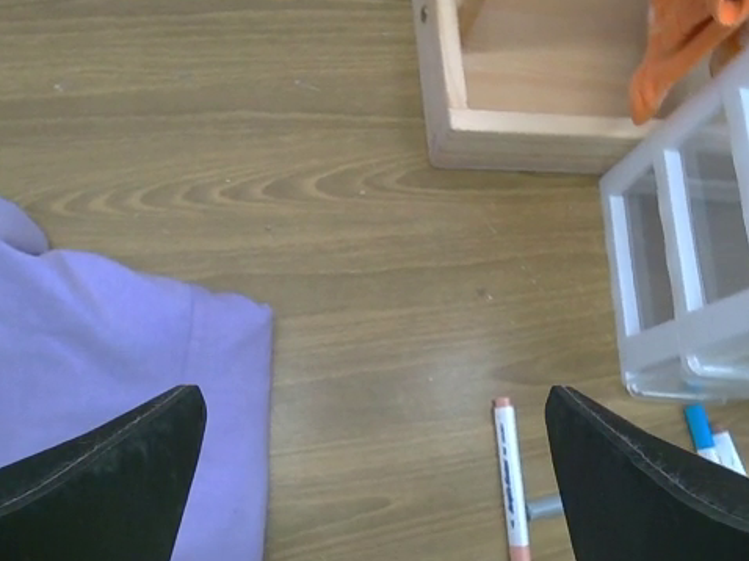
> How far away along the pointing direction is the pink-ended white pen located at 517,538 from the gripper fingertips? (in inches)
2.3in
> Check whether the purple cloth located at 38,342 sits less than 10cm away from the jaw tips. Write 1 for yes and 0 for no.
0
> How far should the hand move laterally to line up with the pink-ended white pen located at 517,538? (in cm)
Right 8.0cm
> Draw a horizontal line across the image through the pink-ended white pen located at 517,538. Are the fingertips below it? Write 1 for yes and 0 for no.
0
